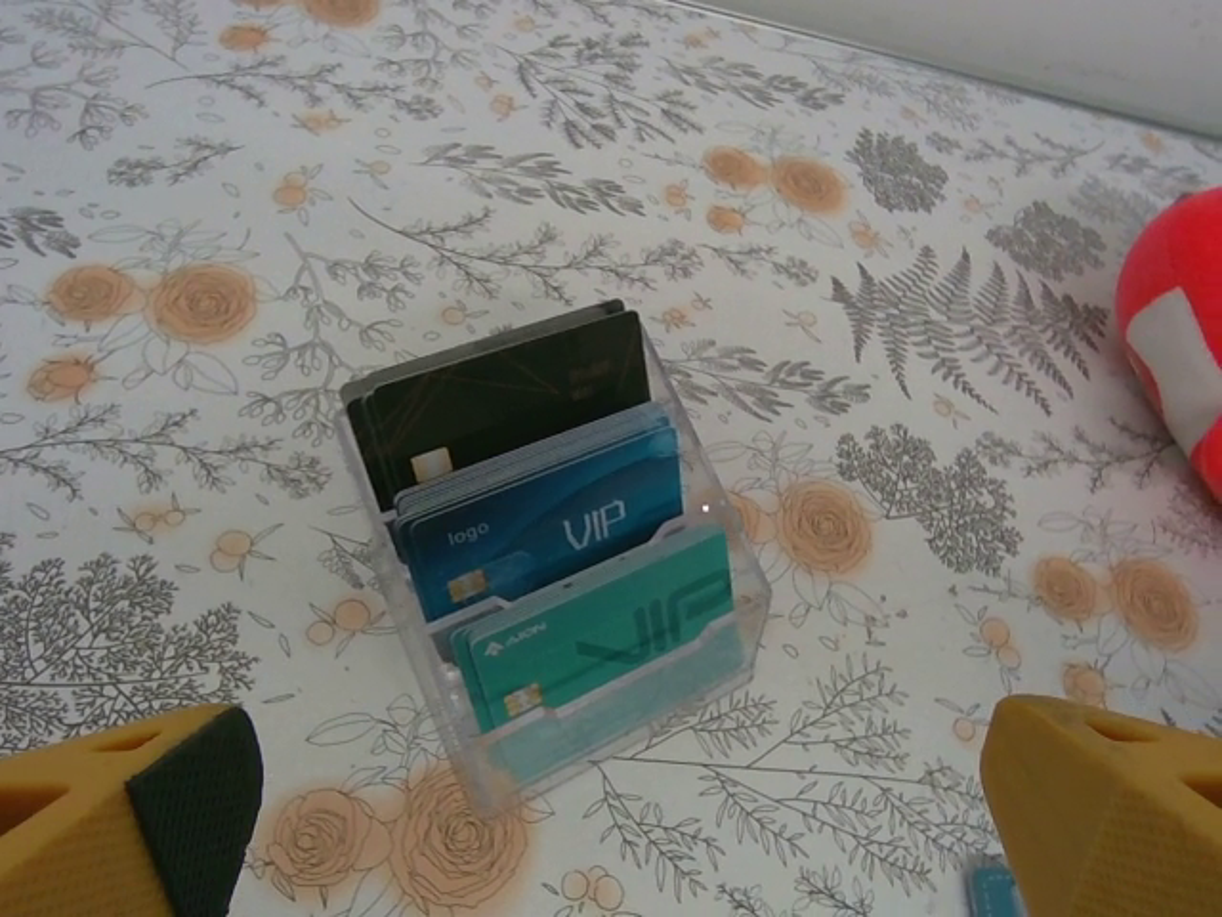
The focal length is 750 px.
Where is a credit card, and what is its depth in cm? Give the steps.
Position in the image: (646, 602)
Edge pixels: (467, 685), (728, 571)
Size in the image = sqrt((728 - 467)^2 + (685 - 571)^2) = 285 px
Actual size ≈ 8.8 cm
Depth = focal length * actual size / size in the image = 750 * 8.8 / 285 = 23.2 cm
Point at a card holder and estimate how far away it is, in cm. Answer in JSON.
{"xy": [684, 650], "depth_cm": 23.8}
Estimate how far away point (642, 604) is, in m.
0.230
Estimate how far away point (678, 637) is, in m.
0.239
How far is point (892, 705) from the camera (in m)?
0.272
